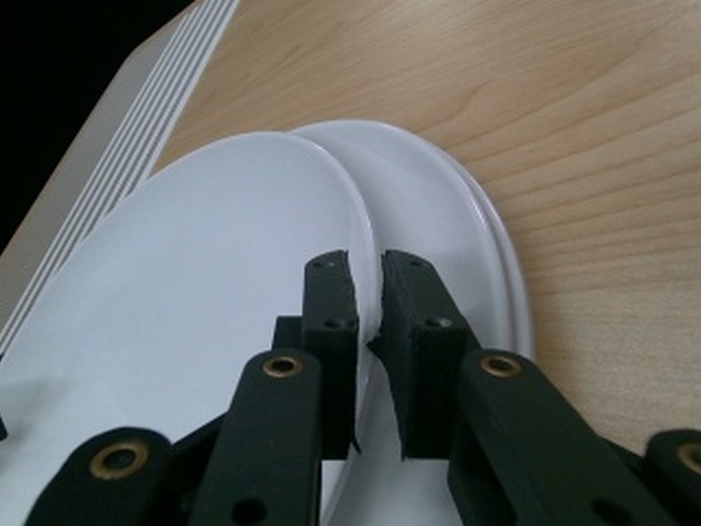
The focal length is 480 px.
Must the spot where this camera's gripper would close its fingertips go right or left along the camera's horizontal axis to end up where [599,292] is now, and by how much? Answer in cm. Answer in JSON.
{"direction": "right", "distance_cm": 5.5}

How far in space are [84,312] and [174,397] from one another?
0.247 feet

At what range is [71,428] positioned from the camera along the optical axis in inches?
7.52

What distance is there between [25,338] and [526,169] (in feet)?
0.72

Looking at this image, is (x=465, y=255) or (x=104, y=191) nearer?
(x=465, y=255)

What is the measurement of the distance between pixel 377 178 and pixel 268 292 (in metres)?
0.06

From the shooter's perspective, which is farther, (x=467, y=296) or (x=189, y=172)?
(x=189, y=172)

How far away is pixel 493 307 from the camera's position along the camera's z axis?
0.09m

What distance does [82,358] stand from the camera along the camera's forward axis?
0.680 feet

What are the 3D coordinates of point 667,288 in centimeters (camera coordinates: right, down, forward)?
(6.8, 0.5, 10.5)

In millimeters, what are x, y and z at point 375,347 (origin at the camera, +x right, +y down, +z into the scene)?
(5, 17, 94)

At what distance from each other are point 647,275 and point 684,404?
1.14 inches

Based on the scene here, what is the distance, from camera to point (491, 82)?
171mm

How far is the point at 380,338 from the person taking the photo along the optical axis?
94 millimetres

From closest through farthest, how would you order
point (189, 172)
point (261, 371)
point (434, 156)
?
point (261, 371) → point (434, 156) → point (189, 172)

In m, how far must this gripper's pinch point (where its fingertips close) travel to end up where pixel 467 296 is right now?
0.03

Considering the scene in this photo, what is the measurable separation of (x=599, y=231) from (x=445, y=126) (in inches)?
2.90

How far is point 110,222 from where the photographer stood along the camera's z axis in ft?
0.71

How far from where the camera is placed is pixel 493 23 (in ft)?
0.61

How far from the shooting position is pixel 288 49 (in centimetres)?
30.6

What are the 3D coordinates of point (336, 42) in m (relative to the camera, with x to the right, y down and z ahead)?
(-0.008, -0.124, 0.266)

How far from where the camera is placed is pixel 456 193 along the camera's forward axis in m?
0.12

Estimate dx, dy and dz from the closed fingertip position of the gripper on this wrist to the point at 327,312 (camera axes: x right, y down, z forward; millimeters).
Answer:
(-7, 2, -34)

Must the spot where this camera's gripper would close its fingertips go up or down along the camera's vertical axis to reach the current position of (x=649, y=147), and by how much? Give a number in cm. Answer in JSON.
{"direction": "up", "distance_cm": 3.6}

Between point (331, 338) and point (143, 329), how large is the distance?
0.15 metres

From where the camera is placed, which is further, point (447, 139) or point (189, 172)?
point (189, 172)

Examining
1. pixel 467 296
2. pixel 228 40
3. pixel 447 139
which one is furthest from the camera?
pixel 228 40
